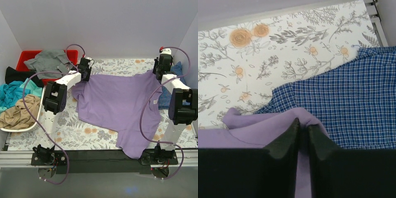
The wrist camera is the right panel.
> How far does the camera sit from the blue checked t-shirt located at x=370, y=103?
24.0cm.
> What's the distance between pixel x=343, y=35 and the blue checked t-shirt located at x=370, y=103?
14.3cm.
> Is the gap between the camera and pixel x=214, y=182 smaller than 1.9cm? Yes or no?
No.
